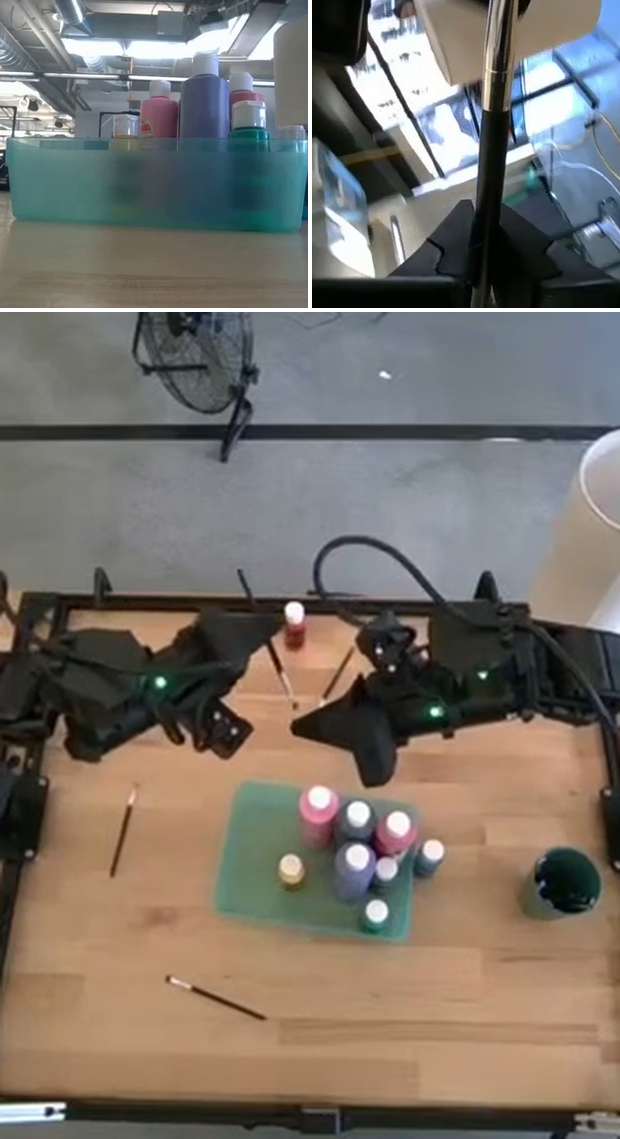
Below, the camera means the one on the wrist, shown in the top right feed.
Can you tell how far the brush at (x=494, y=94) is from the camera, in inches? Looks like 3.0 inches.
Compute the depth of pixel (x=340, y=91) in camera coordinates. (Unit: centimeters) Around 359.8 centimeters.
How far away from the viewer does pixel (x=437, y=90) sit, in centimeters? Somewhere near 416.6 centimeters.
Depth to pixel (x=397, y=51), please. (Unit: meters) Depth: 3.566 meters.
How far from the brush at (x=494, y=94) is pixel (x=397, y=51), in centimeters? Somewhere around 374.9 centimeters.
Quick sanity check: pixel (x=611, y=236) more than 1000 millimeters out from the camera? Yes
